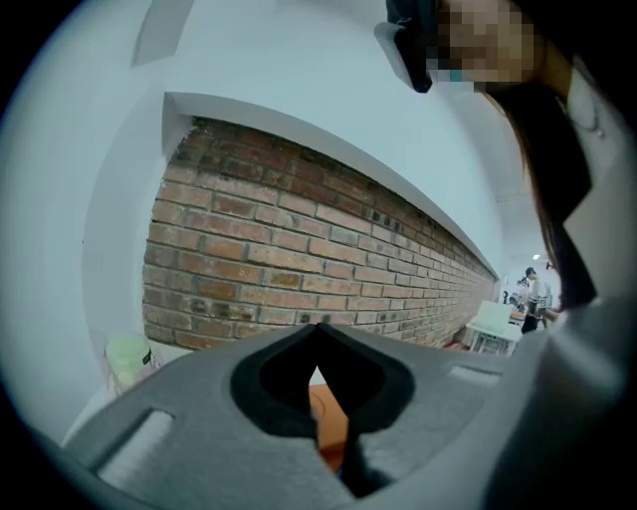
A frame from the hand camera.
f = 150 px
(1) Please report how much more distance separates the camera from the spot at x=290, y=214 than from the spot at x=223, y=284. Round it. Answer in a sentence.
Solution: That's about 7 centimeters.
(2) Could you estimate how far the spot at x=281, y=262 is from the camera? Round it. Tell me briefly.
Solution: 44 centimeters.
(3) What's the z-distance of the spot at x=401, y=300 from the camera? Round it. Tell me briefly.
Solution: Roughly 67 centimeters from the viewpoint.
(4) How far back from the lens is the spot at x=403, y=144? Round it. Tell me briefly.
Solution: 44 centimeters or so.
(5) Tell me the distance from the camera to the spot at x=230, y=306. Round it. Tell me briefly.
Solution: Close to 38 centimeters.
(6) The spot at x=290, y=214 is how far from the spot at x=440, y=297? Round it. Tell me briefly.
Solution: Around 112 centimeters.
